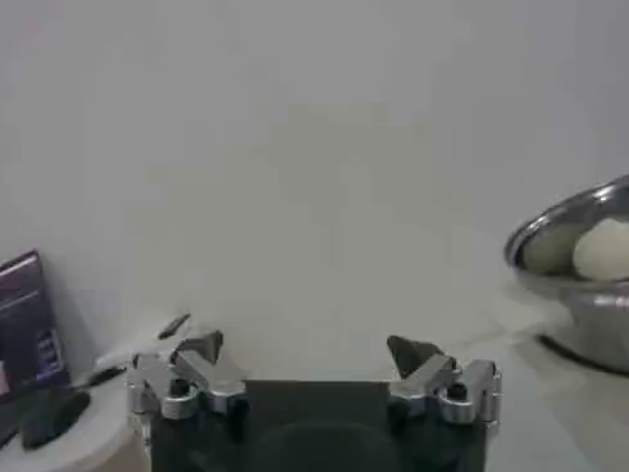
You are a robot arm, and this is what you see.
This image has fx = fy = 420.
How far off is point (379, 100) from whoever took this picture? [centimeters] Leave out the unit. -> 68.3
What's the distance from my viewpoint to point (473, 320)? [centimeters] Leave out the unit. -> 71.6
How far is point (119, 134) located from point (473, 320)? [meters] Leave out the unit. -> 0.699
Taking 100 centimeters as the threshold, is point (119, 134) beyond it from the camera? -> no
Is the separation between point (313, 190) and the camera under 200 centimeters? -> yes
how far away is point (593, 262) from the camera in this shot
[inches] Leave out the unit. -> 17.8
